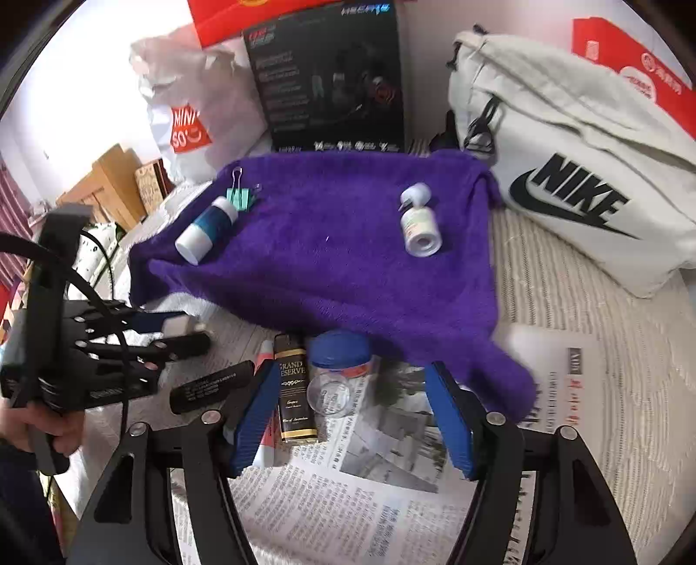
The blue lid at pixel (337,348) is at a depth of 14.9 cm.
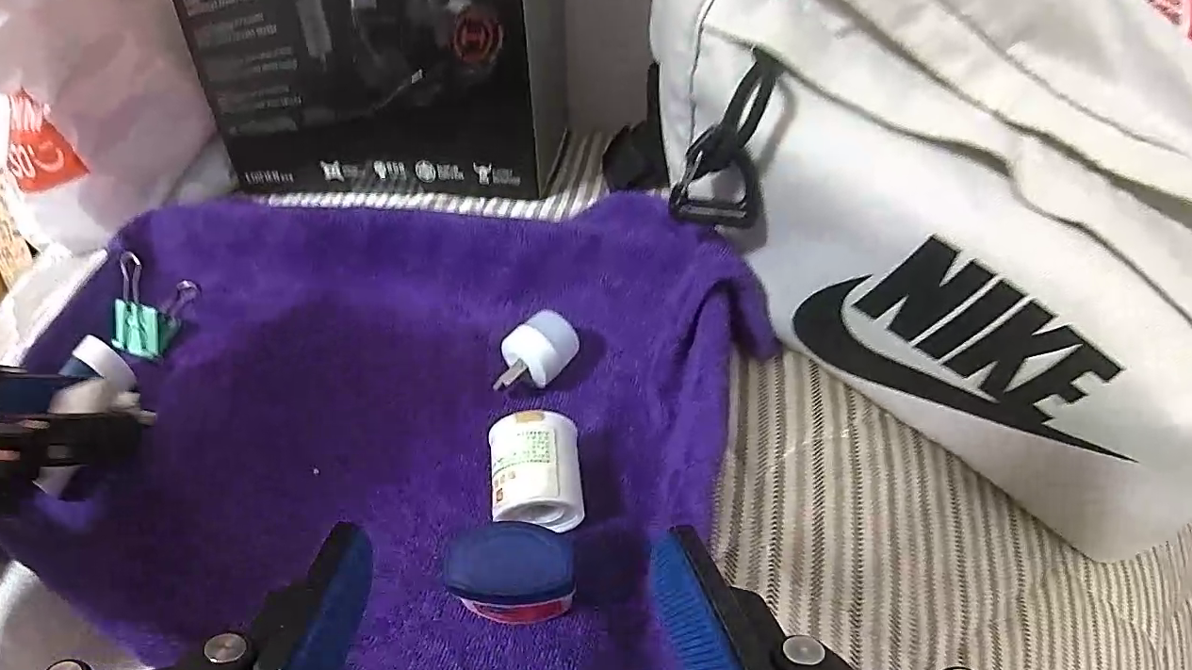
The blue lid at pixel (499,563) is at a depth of 14.8 cm.
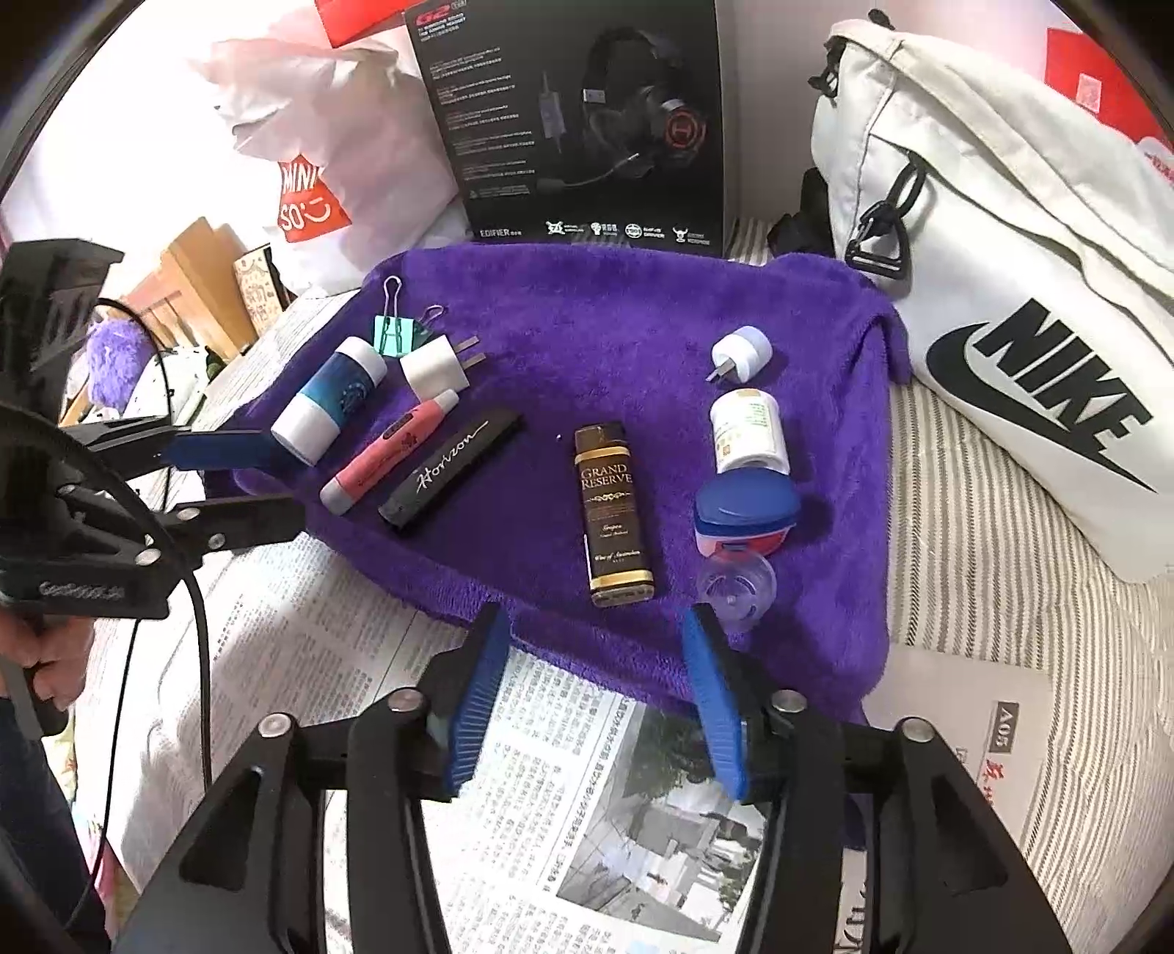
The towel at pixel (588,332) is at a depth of 24.4 cm.
